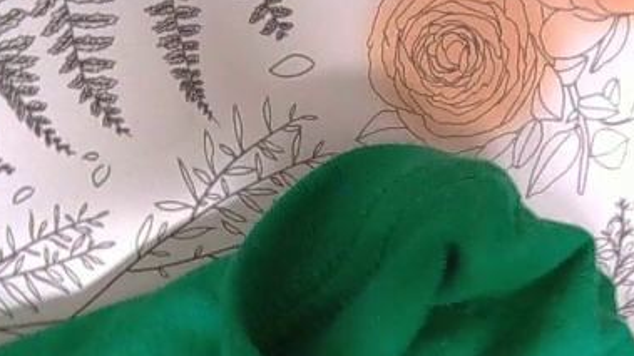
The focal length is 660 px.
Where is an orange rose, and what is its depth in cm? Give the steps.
Pixel: (457, 57)
Opposite edges: (370, 53), (537, 43)
Apparent size = sqrt((537 - 370)^2 + (53 - 43)^2) = 167 px
Physical size: about 3.7 cm
Depth = focal length * physical size / apparent size = 660 * 3.7 / 167 = 14.6 cm
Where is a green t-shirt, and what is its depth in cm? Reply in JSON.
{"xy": [402, 323], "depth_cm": 11.1}
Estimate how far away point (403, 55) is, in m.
0.140
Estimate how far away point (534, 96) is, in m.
0.144
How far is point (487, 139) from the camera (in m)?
0.144
